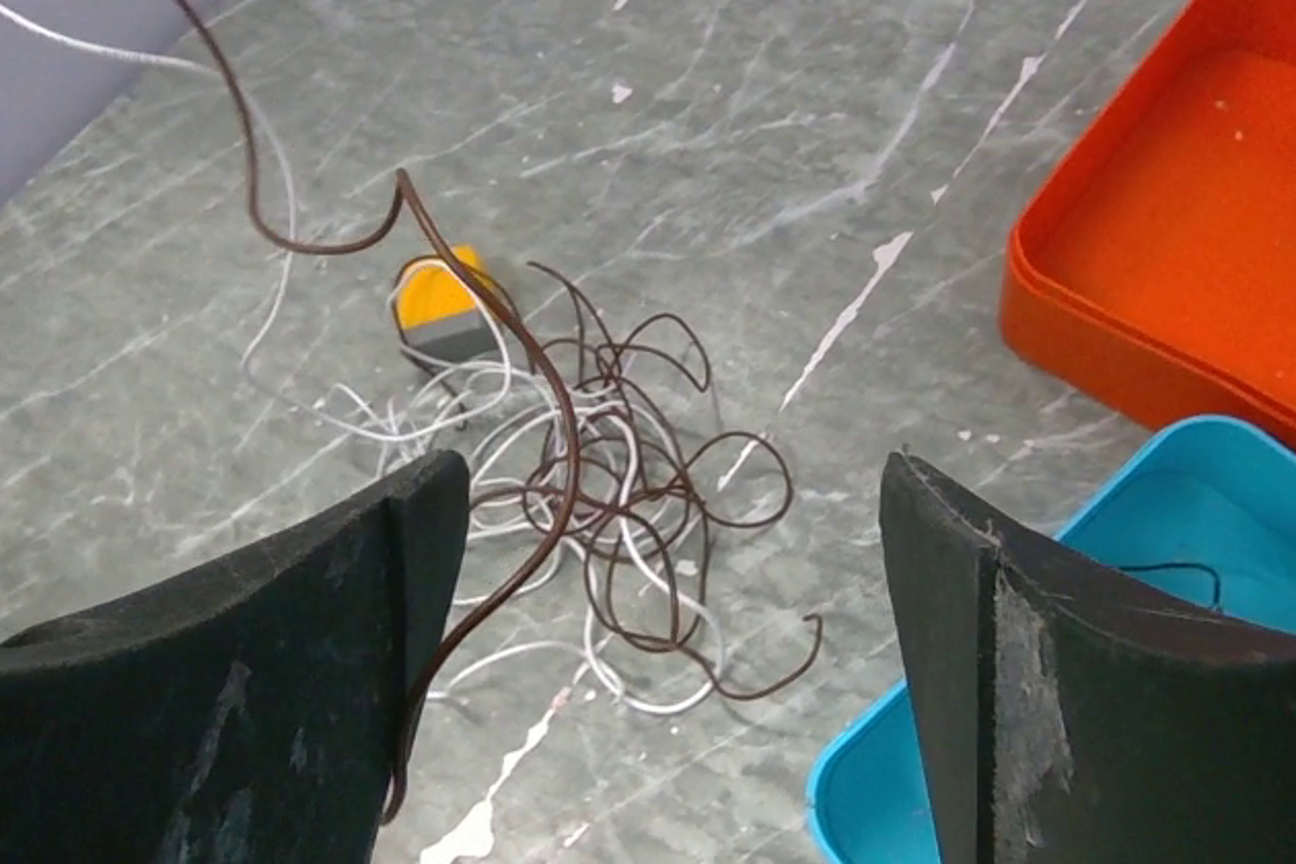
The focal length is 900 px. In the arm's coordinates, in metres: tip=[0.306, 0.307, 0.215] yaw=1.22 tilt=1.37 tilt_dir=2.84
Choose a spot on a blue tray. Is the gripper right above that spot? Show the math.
Blue tray: pixel (1218, 502)
Where the gripper would land: (818, 680)
Error right in the image ≈ 0.147 m
Error up in the image ≈ 0.055 m
Image right, in the arm's axes = (cos(yaw), sin(yaw)) = (cos(1.22), sin(1.22)) = (0.344, 0.939)
Image up, in the arm's axes = (-sin(yaw), cos(yaw)) = (-0.939, 0.344)
Move = error right · image right + error up · image up = 0.147 · (0.344, 0.939) + 0.055 · (-0.939, 0.344) = (-0.001, 0.157) m
Target = tip + move = (0.306, 0.307) + (-0.001, 0.157) = (0.305, 0.464) m
Length of the move = √((-0.001)² + 0.157²) = 0.157 m
Lined up (within 0.02 m)? 0.157 ≥ 0.02, so no
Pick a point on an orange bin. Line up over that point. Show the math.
Orange bin: pixel (1286, 266)
Where the gripper would land: (818, 680)
Error right in the image ≈ 0.195 m
Error up in the image ≈ 0.148 m
Image right, in the arm's axes = (cos(yaw), sin(yaw)) = (cos(1.22), sin(1.22)) = (0.344, 0.939)
Image up, in the arm's axes = (-sin(yaw), cos(yaw)) = (-0.939, 0.344)
Move = error right · image right + error up · image up = 0.195 · (0.344, 0.939) + 0.148 · (-0.939, 0.344) = (-0.072, 0.234) m
Target = tip + move = (0.306, 0.307) + (-0.072, 0.234) = (0.234, 0.541) m
Length of the move = √((-0.072)² + 0.234²) = 0.245 m
Lined up already (within 0.02 m)? 0.245 ≥ 0.02, so no
